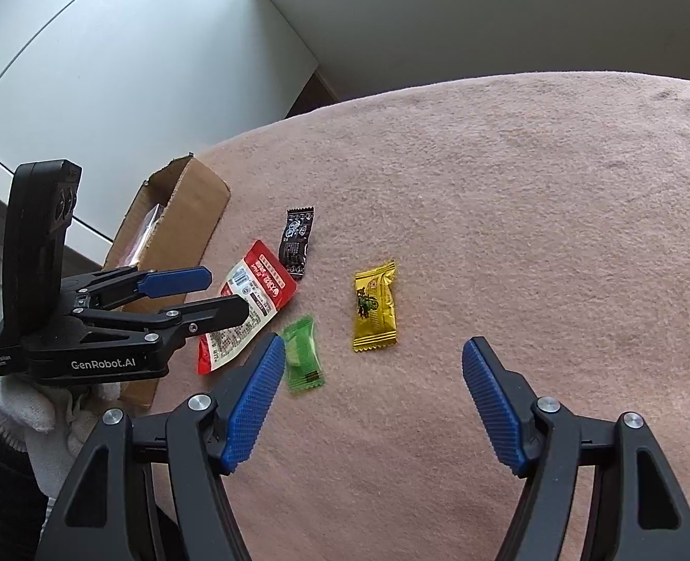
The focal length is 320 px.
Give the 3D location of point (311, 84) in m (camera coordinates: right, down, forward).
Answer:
(-0.097, -0.509, 0.722)

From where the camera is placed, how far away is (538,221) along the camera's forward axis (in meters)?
0.145

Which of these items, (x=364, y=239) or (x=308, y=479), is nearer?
(x=308, y=479)

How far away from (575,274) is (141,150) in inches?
21.68

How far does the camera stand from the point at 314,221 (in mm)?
234

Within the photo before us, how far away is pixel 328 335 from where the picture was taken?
0.623 feet

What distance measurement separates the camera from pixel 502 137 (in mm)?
175

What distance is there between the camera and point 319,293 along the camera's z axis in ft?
0.676

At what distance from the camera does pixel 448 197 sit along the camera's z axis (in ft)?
0.594

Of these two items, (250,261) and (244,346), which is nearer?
(244,346)

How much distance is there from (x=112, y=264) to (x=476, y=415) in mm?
442

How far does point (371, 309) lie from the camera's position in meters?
0.172

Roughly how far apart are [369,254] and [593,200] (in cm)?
13.8

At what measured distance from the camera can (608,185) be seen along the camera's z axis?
0.126 m

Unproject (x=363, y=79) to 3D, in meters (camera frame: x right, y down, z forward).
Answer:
(0.039, -0.505, 0.691)

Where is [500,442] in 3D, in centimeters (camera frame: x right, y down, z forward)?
(4.1, 4.5, 7.2)

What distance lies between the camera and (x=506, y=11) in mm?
390

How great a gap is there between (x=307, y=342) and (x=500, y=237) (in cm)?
12.6

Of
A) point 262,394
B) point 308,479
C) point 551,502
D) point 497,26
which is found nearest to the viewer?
point 551,502

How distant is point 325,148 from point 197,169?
0.133 meters

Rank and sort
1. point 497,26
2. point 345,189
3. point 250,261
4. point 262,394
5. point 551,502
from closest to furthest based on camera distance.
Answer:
point 551,502 → point 262,394 → point 345,189 → point 250,261 → point 497,26

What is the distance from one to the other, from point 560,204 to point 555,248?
2.7 centimetres

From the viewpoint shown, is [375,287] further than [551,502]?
Yes
